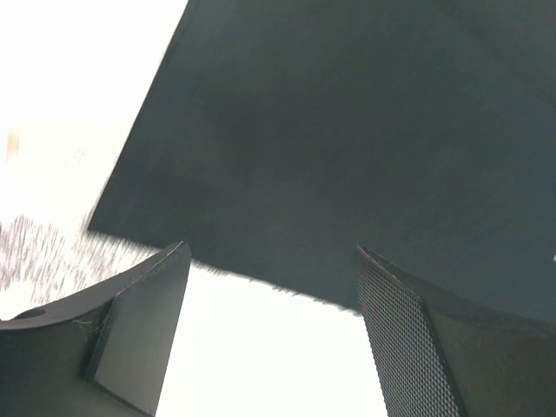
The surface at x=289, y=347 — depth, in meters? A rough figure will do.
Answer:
0.29 meters, roughly.
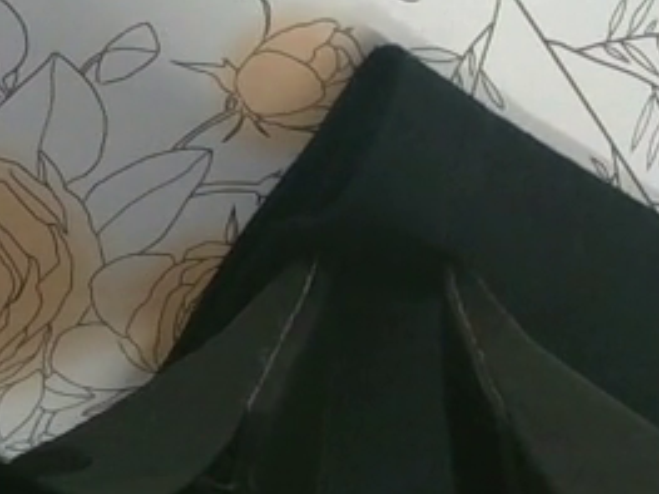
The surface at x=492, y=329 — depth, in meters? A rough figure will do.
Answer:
0.11 meters, roughly.
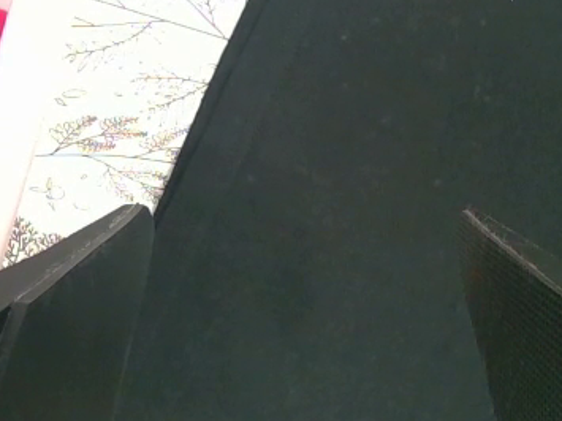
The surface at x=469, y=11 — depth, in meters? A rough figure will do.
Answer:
0.25 meters, roughly.
